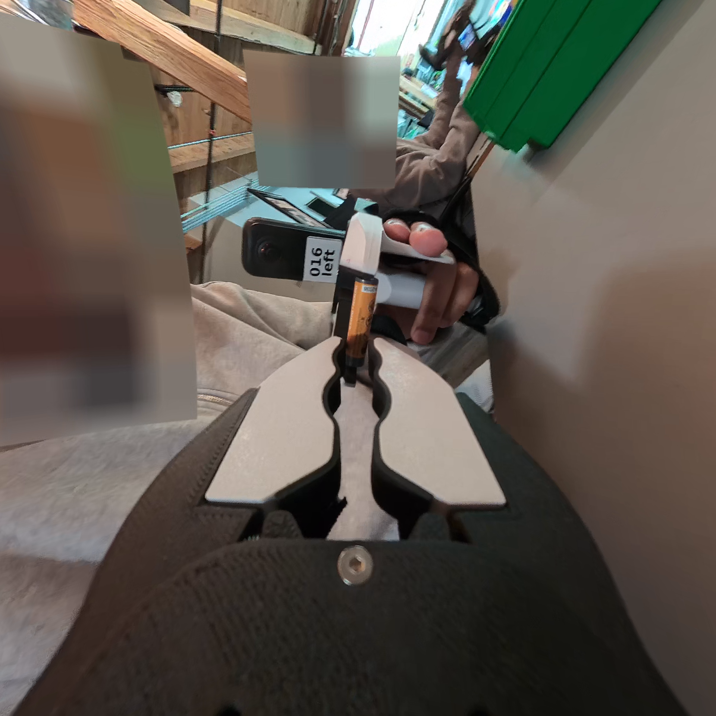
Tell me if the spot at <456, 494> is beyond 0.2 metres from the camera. No
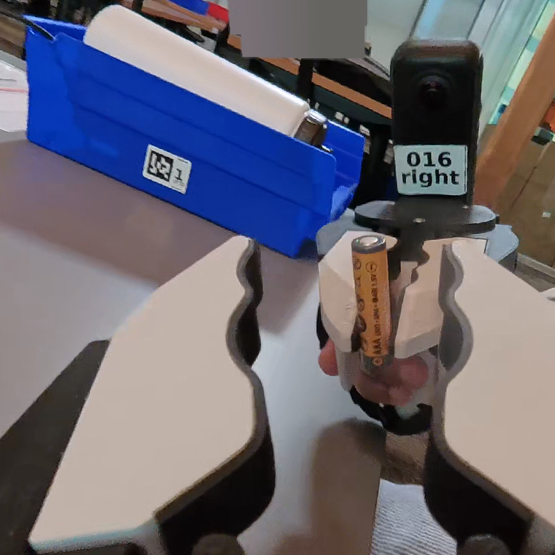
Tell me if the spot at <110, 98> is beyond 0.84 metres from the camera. No
